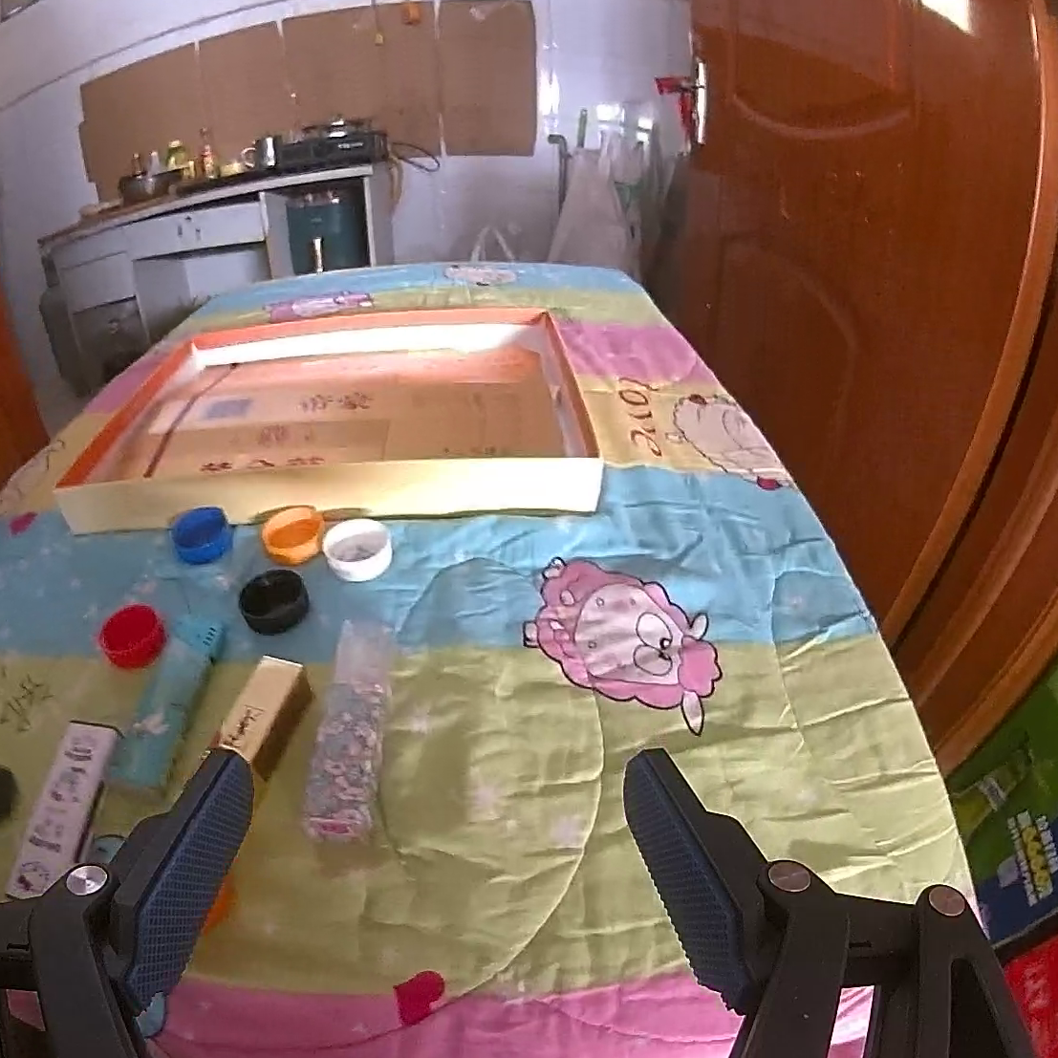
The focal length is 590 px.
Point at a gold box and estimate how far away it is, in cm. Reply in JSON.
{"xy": [269, 716], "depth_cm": 19.2}
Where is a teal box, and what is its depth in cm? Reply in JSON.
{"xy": [168, 711], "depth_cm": 20.4}
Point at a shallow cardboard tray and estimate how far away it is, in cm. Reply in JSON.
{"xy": [321, 496], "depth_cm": 28.2}
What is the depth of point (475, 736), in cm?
20.0
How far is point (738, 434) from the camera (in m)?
0.345
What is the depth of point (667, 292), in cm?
143.4
